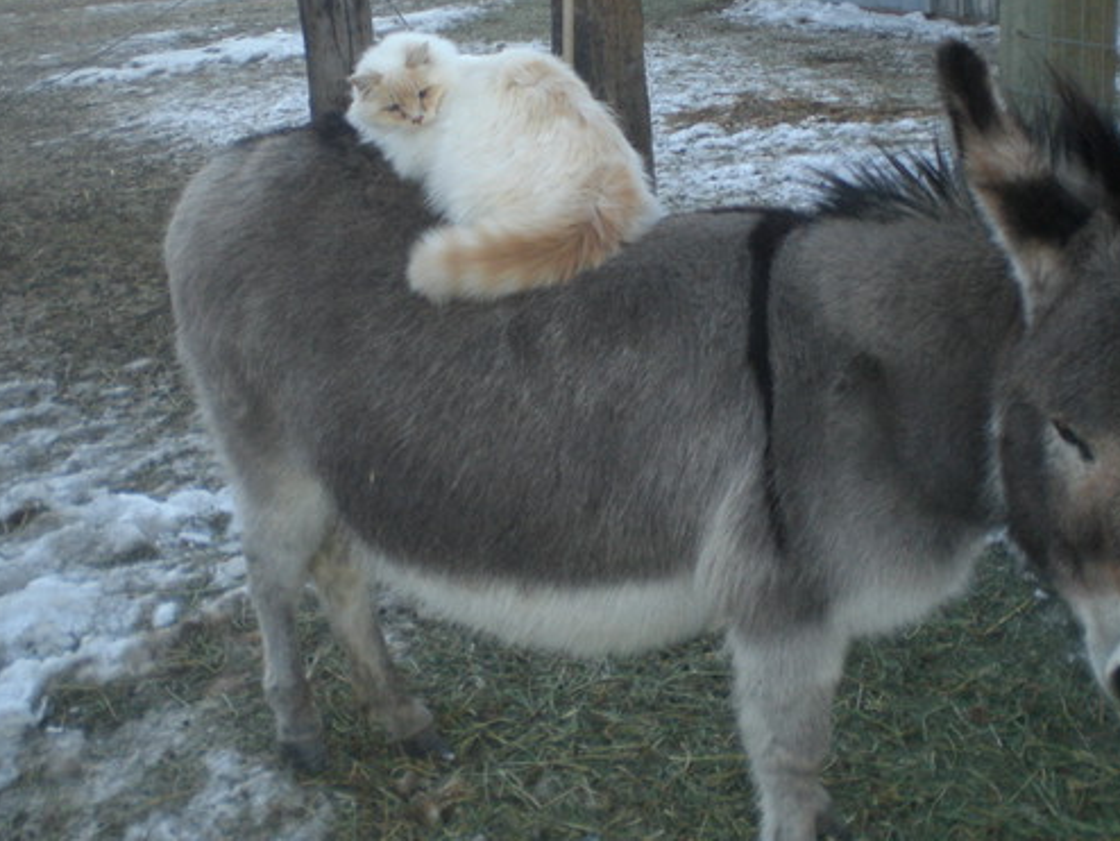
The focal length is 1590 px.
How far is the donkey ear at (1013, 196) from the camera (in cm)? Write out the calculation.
Edges: (946, 40), (1061, 285)
Real size ≈ 27.6 cm
Size in the image = √((1061 - 946)² + (285 - 40)²) = 271 px
Depth = focal length × real size / size in the image = 1590 × 27.6 / 271 = 161.9 cm
